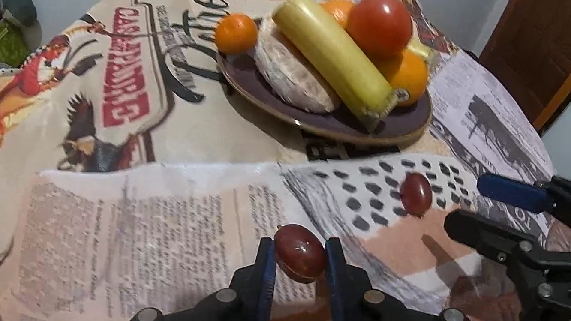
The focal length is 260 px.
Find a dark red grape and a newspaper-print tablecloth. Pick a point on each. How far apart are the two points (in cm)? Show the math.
Dark red grape: pixel (300, 259), depth ≈ 11.3 cm
Newspaper-print tablecloth: pixel (129, 224), depth ≈ 12.3 cm
Gap across the image ≈ 9.6 cm
Depth gap = 12.3 − 11.3 = 1.0 cm
Total distance = √(gap across the image² + depth gap²) = √(9.6² + 1.0²) = 9.7 cm
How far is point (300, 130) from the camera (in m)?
0.181
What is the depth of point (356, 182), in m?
0.163
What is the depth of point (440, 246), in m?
0.151
